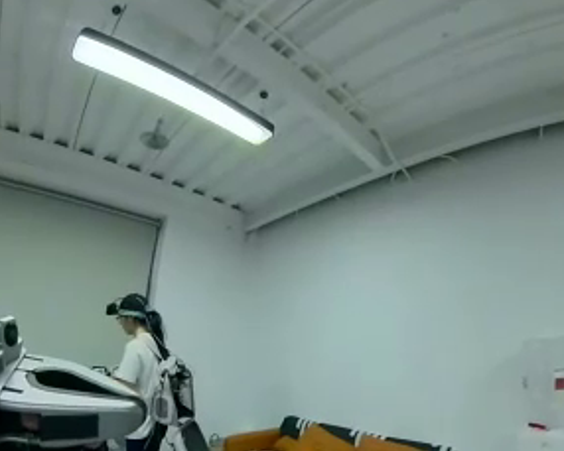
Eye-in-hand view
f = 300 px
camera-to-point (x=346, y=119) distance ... 2.19 m.
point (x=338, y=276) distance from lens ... 2.66 m.
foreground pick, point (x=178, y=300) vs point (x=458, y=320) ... Point (x=458, y=320).
